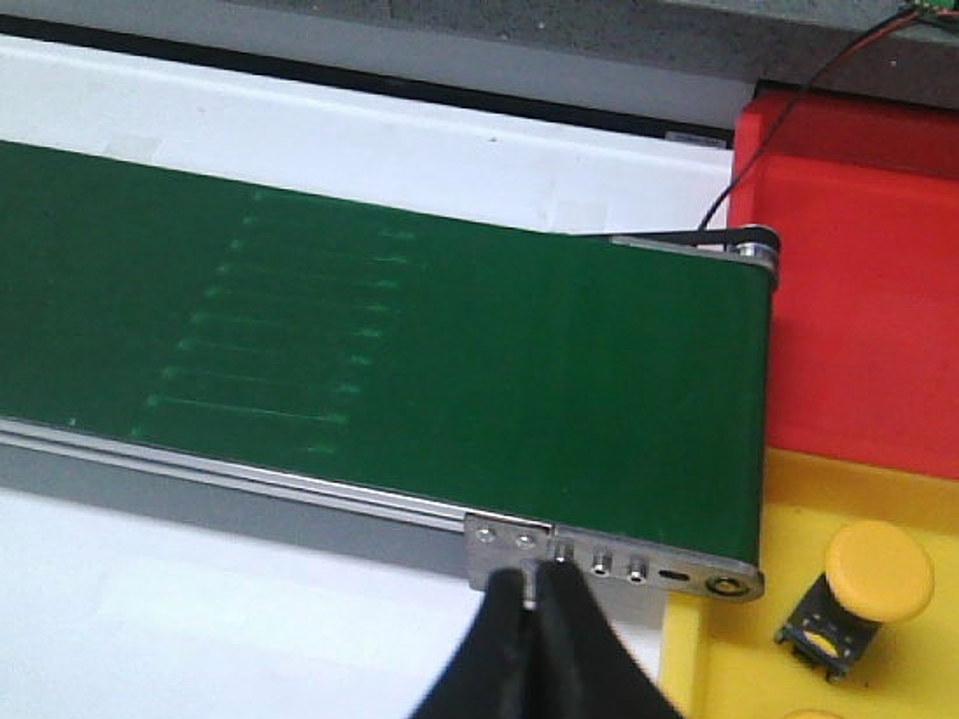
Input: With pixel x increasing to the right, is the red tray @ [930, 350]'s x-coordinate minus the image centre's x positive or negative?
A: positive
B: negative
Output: A: positive
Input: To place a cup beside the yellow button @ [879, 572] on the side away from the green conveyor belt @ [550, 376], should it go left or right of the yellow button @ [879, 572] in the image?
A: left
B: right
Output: B: right
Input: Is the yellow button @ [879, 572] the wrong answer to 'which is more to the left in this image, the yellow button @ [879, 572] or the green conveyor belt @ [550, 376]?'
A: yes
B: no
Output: A: yes
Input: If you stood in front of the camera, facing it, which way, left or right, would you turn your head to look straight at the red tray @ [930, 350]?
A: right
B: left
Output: B: left
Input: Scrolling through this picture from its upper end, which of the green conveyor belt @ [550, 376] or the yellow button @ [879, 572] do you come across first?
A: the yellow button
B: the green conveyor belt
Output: B: the green conveyor belt
